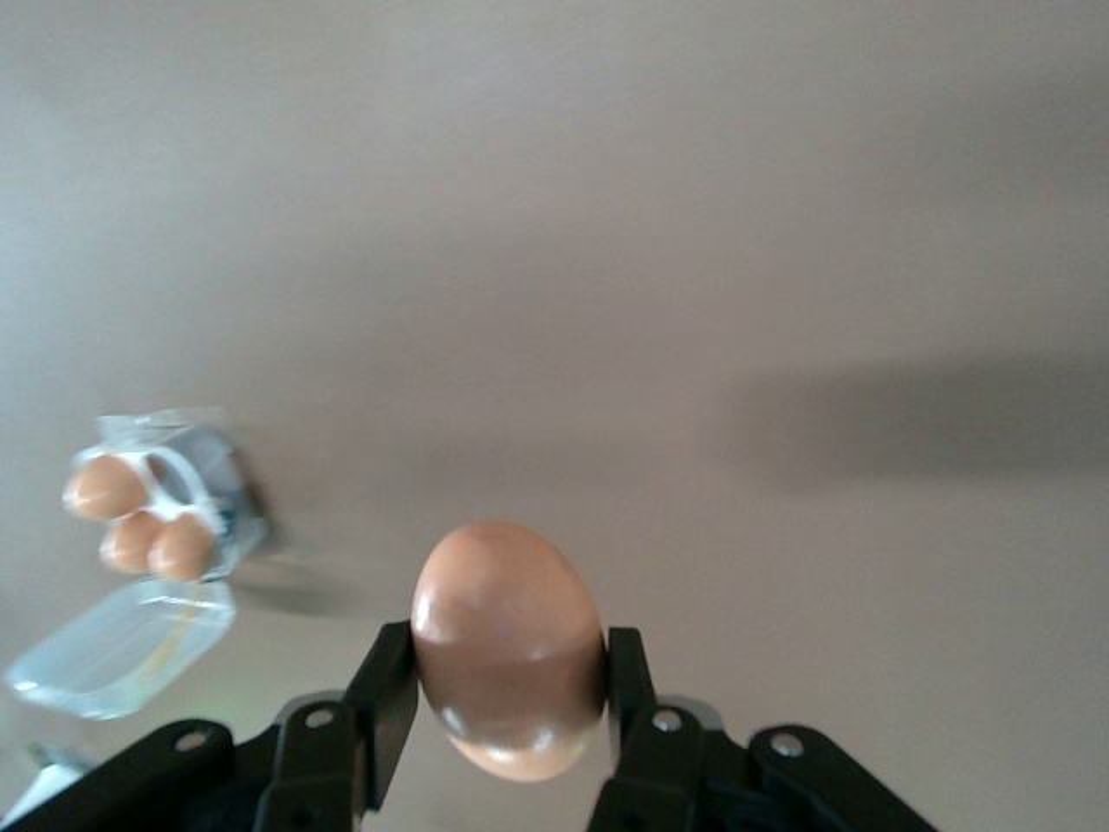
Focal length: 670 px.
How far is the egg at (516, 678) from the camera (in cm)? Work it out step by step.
True size ≈ 6.2 cm
Endpoints: (487, 522), (536, 783)
Apparent size = √((536 − 487)² + (783 − 522)²) = 266 px
Depth = focal length × true size ÷ apparent size = 670 × 6.2 ÷ 266 = 15.6 cm
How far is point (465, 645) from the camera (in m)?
0.150
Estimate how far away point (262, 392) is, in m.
0.389
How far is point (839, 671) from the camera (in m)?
0.328
